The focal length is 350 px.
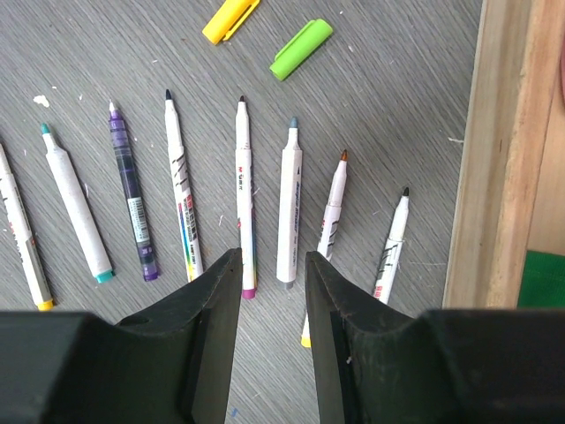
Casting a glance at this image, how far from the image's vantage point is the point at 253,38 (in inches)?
8.43

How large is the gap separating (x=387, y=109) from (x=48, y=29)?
0.222m

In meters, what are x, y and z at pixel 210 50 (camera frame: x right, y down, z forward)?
(-0.042, -0.104, 0.217)

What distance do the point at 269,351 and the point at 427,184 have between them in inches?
6.27

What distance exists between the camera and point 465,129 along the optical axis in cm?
21.6

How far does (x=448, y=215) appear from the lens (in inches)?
8.91

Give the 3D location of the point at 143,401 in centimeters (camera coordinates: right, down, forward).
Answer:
(-1.9, 2.7, 4.9)

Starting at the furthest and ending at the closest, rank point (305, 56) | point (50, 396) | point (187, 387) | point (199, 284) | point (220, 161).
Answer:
point (220, 161), point (305, 56), point (199, 284), point (187, 387), point (50, 396)

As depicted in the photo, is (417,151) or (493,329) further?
(417,151)

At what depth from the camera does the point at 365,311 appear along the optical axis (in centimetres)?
8.0

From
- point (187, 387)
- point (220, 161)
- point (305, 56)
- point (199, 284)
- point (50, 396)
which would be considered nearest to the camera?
point (50, 396)

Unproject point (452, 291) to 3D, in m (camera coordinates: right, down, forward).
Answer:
(0.113, 0.049, 0.223)

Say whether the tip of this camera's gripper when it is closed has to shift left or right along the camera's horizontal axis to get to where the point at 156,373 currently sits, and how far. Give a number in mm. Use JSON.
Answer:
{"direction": "left", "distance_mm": 16}

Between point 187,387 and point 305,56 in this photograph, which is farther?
point 305,56

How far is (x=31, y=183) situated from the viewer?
0.783 ft

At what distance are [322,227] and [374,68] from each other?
0.104 metres

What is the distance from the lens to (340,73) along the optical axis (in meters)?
0.215

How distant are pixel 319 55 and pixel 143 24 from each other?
112 mm

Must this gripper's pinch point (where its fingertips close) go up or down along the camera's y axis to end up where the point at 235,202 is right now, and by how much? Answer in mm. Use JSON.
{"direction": "up", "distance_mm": 27}

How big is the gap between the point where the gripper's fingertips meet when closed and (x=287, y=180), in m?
0.082

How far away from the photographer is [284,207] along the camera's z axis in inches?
8.81

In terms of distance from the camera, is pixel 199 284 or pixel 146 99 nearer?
pixel 199 284

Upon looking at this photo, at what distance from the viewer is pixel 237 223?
235mm

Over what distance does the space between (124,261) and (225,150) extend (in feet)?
0.350

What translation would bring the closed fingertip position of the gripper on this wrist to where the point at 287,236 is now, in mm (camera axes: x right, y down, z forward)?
(8, -5, 76)

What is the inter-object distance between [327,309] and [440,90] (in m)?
0.187

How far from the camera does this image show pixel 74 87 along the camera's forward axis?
225mm
